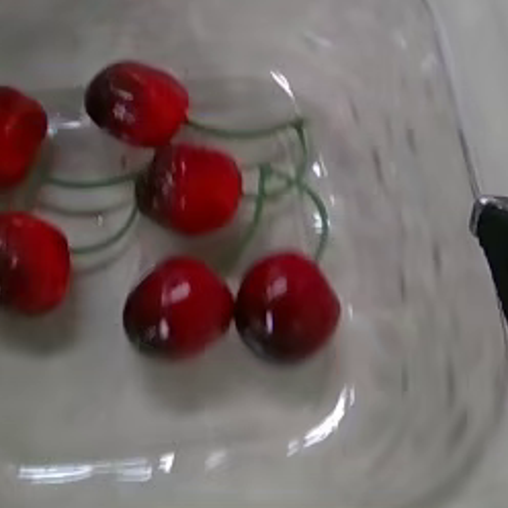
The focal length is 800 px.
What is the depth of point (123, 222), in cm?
25.2
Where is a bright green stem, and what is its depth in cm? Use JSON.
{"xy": [91, 248], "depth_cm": 24.9}
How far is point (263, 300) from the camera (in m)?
0.221
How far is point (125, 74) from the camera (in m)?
0.246
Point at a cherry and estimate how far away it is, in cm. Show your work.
Pixel: (13, 263)
Endpoints: (2, 303), (31, 216)
Size in pixels = sqrt((31 - 2)**2 + (303 - 216)**2) = 92 px
Real size ~ 2.6 cm
Distance from the camera = focal length * real size / size in pixels = 800 * 2.6 / 92 = 22.6 cm
